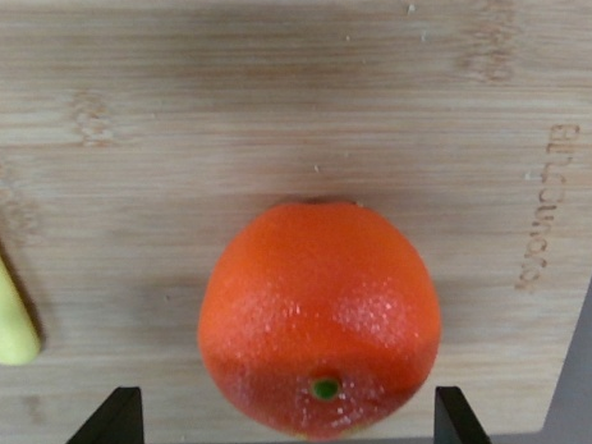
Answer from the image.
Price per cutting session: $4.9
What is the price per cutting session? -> $4.9
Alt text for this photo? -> A round fruit sits on a light wooden surface between two dark gripper tips.
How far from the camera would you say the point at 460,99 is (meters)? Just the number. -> 0.152
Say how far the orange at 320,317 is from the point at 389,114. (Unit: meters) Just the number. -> 0.068
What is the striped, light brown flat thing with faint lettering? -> It is a wooden board.
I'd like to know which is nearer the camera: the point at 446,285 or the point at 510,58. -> point at 510,58
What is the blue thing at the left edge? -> It's yellow-green, not blue.
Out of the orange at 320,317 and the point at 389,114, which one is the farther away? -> point at 389,114
